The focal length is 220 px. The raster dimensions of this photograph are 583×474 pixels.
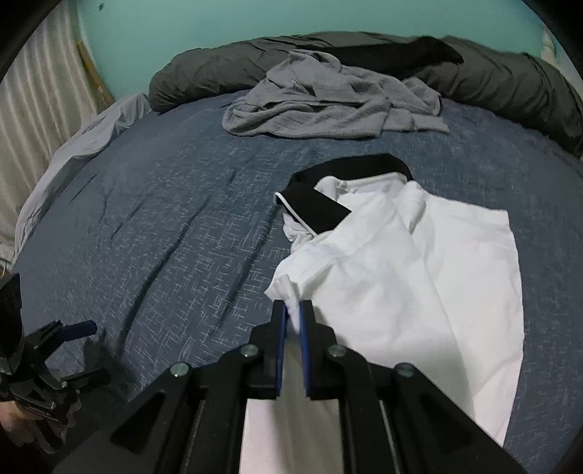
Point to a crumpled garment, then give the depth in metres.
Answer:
[328,109], 0.377 metres

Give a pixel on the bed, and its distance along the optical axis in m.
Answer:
(164, 226), 0.274 m

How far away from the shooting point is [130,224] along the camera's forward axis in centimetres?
29.8

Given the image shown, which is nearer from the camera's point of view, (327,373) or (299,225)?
(327,373)

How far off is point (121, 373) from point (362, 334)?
247 mm

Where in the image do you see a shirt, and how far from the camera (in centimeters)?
(419, 284), 14.0 centimeters

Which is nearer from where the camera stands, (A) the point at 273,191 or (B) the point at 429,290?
(B) the point at 429,290

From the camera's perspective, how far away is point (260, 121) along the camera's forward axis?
14.84 inches

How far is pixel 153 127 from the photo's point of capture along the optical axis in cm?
63.2

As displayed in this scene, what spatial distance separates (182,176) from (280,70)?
15.75 inches

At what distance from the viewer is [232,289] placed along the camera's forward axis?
199mm

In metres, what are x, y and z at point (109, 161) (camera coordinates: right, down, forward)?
(-0.670, -0.322, 0.569)

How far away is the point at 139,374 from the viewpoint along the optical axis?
0.530ft

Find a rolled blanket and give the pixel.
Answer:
[510,88]

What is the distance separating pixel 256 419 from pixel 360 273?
12.4cm

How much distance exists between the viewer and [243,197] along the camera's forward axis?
0.278 metres

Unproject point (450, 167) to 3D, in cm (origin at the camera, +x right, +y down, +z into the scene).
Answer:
(23.3, -12.0, 25.2)

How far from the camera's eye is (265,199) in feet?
0.866

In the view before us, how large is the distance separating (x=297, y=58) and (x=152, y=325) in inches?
25.77

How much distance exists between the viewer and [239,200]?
0.274 m

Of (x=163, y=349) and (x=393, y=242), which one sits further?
(x=163, y=349)
